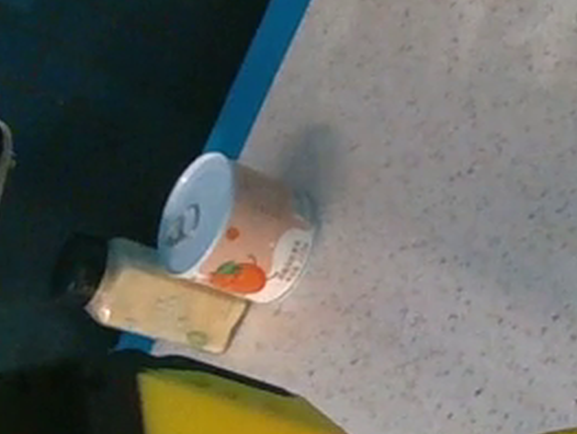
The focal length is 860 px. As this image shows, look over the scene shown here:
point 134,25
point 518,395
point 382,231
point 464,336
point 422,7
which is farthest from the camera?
point 134,25

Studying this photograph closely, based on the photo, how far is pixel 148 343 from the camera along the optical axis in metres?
0.647

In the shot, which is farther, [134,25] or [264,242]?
[134,25]

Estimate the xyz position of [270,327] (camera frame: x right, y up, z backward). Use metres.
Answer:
(-0.009, -0.066, -0.515)

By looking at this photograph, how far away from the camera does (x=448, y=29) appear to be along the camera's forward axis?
1.548 ft

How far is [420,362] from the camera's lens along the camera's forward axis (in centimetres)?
40.0

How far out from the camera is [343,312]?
46.3 cm

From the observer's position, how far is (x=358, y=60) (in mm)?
537

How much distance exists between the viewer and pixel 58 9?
63.2cm

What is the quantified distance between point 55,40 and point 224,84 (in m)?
0.127

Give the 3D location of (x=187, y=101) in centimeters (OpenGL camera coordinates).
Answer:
(-7.4, 8.7, -68.9)

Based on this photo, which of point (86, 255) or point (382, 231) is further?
point (86, 255)

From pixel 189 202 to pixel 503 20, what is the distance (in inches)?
8.16

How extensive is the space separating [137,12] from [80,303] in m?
0.243

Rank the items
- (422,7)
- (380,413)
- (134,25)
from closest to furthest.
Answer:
1. (380,413)
2. (422,7)
3. (134,25)

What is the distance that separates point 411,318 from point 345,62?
19.9 cm

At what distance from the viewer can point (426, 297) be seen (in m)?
0.412

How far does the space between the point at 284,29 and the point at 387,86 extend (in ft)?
0.521

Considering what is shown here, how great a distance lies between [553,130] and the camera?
1.244 feet

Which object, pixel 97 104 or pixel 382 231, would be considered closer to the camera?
pixel 382 231

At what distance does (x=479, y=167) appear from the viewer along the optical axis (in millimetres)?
413

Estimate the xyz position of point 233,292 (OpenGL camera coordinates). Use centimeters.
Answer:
(-3.0, -4.4, -50.9)

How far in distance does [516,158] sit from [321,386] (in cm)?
16.1
